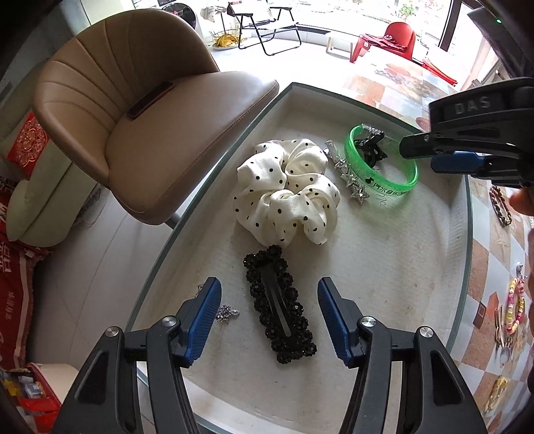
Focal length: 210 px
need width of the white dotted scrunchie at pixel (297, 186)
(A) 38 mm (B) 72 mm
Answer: B
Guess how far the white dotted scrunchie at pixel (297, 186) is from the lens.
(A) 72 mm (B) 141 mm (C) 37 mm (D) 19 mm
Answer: B
